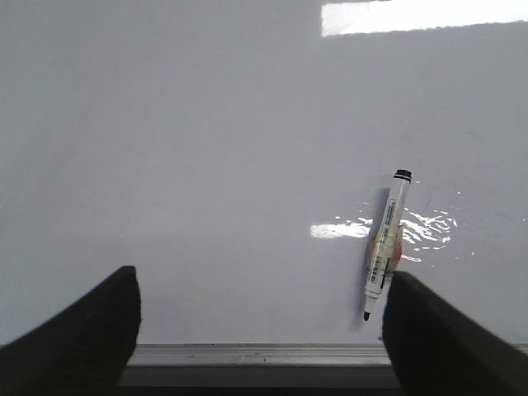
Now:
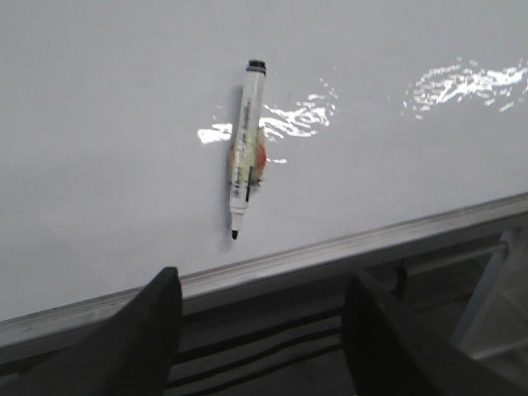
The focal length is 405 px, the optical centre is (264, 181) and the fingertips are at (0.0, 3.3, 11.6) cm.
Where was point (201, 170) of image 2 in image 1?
[343, 254]
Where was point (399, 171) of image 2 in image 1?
out of view
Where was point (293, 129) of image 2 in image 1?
[428, 232]
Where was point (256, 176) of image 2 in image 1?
[392, 268]
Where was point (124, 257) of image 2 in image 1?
[271, 316]
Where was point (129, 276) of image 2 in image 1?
[272, 333]
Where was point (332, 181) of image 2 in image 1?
[461, 287]
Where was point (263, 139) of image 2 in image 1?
[401, 237]
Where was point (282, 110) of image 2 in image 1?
[420, 215]
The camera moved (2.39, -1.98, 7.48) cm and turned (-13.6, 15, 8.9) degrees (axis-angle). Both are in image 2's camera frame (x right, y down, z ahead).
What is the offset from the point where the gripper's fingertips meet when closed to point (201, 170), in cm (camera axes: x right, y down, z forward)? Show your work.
In image 1: (343, 254)
Lens distortion: small
With the camera's turn undone = (343, 254) rotated by (13.6, -15, -8.9) degrees = (238, 152)
Disparity in x = 238 − 201 = 37 px
Pixels from centre = 238 − 264 = -26 px
Depth = (focal length × move right − pixels from centre × move ahead) / disparity = (405 × 2.39 − (-26) × 7.48) / 37 = (967.95 − (-194.48)) / 37 = 1162.43 / 37 = 31.4 cm
Right of the camera = (x − centre x) × depth / focal length = (201 − 264) × 31.4 / 405 = -4.9 cm
Down from the camera = (y − centre y) × depth / focal length = (170 − 181) × 31.4 / 405 = -0.9 cm
From the fingertips = (right, down, depth) − fingertips = (-4.9, -0.9, 31.4) − (0.0, 3.3, 11.6) = (-4.9, -4.2, 19.8) cm
Between the fingers? no
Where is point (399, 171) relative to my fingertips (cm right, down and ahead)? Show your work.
In image 1: out of view, so can't triangulate
Estimated depth ≈ 35.5 cm
Right of the camera = (x − centre x) × depth / focal length = (399 − 264) × 35.5 / 405 = 11.8 cm
Down from the camera = (y − centre y) × depth / focal length = (171 − 181) × 35.5 / 405 = -0.9 cm
From the fingertips = (right, down, depth) − fingertips = (11.8, -0.9, 35.5) − (0.0, 3.3, 11.6) = (11.8, -4.2, 23.9) cm
Between the fingers? no
